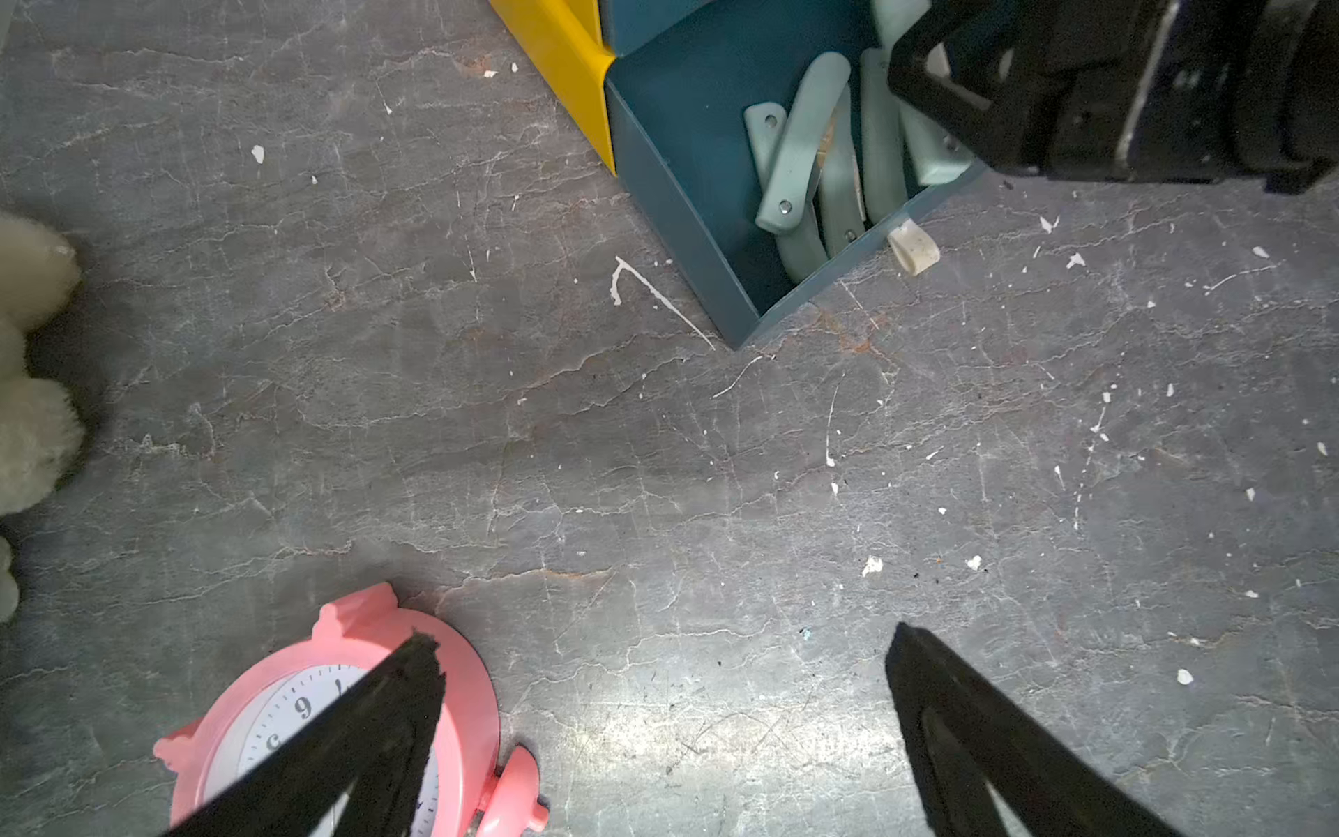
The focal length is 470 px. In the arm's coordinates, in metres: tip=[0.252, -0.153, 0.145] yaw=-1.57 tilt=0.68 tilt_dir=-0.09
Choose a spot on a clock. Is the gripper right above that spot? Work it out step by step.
Clock: pixel (471, 697)
Where the gripper would land: (649, 573)
Offset right in the picture ≈ -0.076 m
Offset up in the picture ≈ -0.043 m
Picture right, in the arm's axes = (cos(yaw), sin(yaw)) = (cos(-1.57), sin(-1.57)) = (0.001, -1.000)
Picture up, in the arm's axes = (-sin(yaw), cos(yaw)) = (1.000, 0.001)
Move = offset right × picture right + offset up × picture up = -0.076 × (0.001, -1.000) + (-0.043) × (1.000, 0.001) = (-0.043, 0.076) m
Target = tip + move = (0.252, -0.153) + (-0.043, 0.076) = (0.209, -0.077) m
Length of the move = √((-0.043)² + 0.076²) = 0.087 m
Lined up (within 0.02 m)? 0.087 ≥ 0.02, so no
